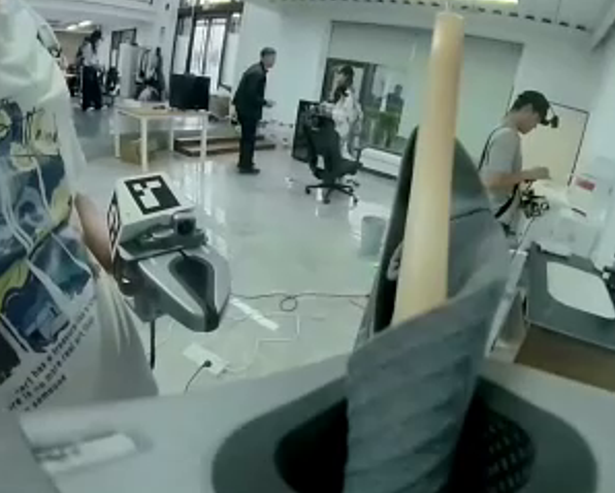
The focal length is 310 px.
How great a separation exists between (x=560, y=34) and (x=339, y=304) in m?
4.356

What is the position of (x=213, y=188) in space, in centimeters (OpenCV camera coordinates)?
(-109.2, -63.4, 368.4)

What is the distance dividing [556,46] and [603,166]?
2.694 metres

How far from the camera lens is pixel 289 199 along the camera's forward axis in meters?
3.694

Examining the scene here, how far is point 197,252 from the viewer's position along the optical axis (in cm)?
37.1

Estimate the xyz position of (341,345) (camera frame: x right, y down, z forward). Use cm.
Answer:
(17.4, 56.3, 178.8)

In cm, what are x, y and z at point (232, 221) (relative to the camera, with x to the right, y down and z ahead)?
(-70.5, -22.0, 303.6)

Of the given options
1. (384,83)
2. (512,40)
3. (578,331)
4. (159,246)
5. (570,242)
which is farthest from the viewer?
(384,83)

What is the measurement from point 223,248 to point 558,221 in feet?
8.320

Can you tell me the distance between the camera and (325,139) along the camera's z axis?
3445mm

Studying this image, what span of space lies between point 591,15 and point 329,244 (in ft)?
13.432

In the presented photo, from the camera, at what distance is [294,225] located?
3.114 meters

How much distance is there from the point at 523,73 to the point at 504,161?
10.073 feet

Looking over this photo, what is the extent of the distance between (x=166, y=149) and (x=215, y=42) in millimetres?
2016

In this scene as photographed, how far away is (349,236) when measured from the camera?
3044 millimetres

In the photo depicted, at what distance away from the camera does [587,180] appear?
5.004 feet

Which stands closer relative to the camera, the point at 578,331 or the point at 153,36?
the point at 578,331

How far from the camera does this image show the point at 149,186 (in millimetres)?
363

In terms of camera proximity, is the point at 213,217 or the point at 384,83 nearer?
the point at 213,217

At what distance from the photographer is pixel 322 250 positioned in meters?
2.748

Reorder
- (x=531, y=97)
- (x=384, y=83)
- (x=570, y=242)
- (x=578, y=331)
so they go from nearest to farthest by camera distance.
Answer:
(x=578, y=331), (x=531, y=97), (x=570, y=242), (x=384, y=83)

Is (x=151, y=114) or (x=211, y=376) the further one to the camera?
(x=151, y=114)

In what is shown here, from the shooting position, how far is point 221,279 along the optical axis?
1.169 ft
